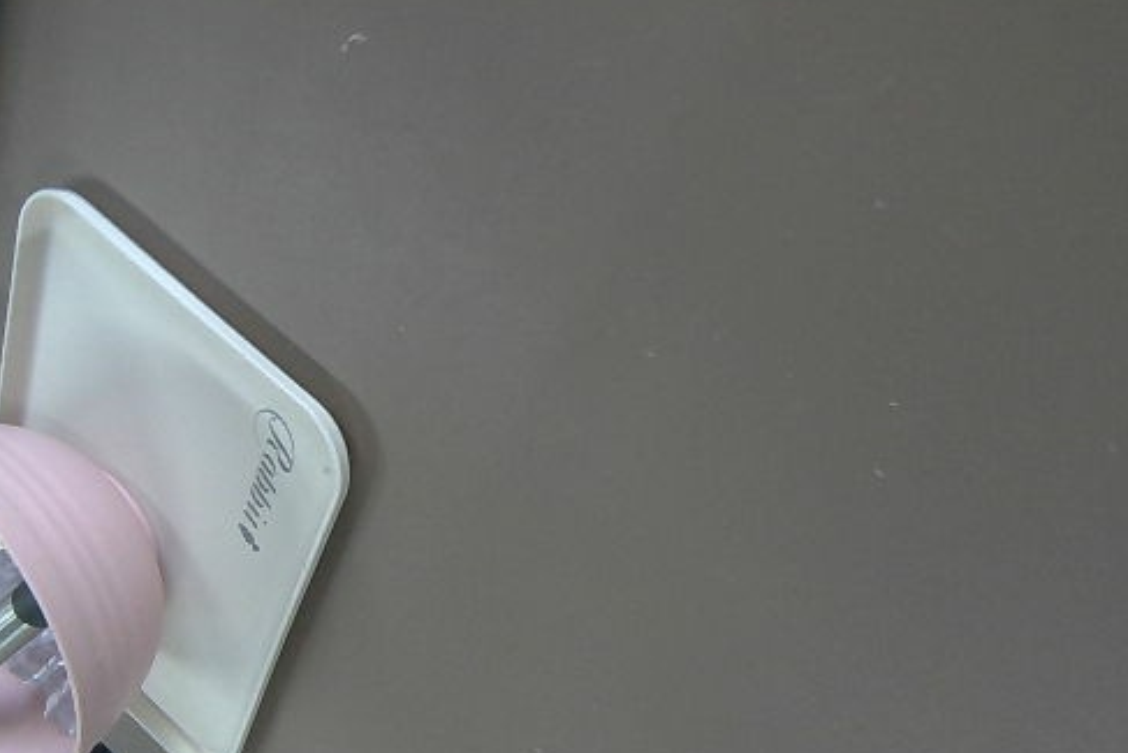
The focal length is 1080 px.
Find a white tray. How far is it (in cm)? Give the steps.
Location: (116, 362)
Edge pixels: (62, 189), (275, 663)
Size in the image = sqrt((275 - 62)**2 + (663 - 189)**2) = 520 px
True size ~ 25.6 cm
Distance from the camera = focal length * true size / size in the image = 1080 * 25.6 / 520 = 53.2 cm
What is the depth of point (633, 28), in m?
0.339
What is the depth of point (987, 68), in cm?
29.0
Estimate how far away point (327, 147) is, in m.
0.424
